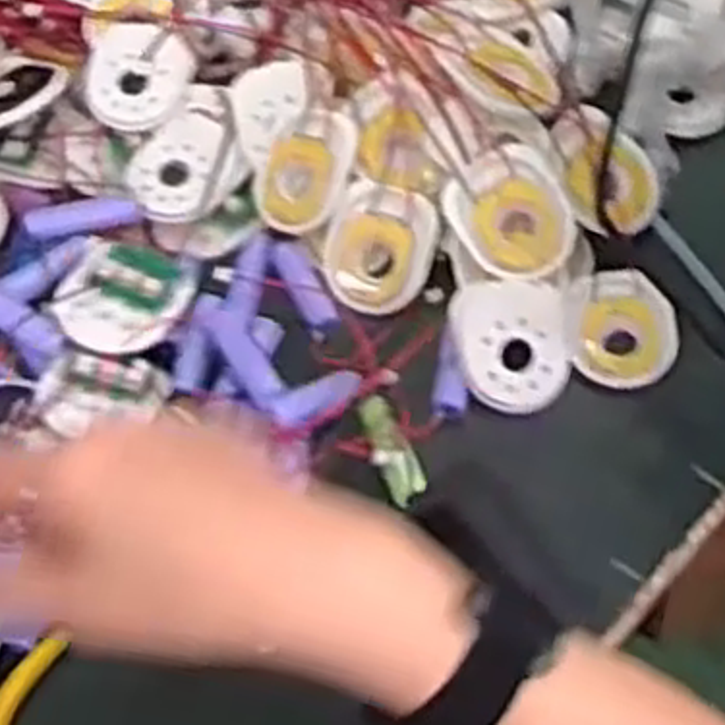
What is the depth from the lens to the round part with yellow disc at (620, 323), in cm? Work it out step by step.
Opposite edges: (626, 269), (626, 390)
Real size across the view ≈ 5.3 cm
Size in the image = 390 − 269 = 121 px
Focal length ≈ 1330 px
Distance from the camera = focal length × real size ÷ size in the image = 1330 × 5.3 ÷ 121 = 58.3 cm
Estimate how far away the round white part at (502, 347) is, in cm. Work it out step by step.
Opposite edges: (510, 280), (510, 415)
Real size across the view ≈ 5.7 cm
Size in the image = 415 − 280 = 135 px
Distance from the camera = focal length × real size ÷ size in the image = 1330 × 5.7 ÷ 135 = 56.2 cm
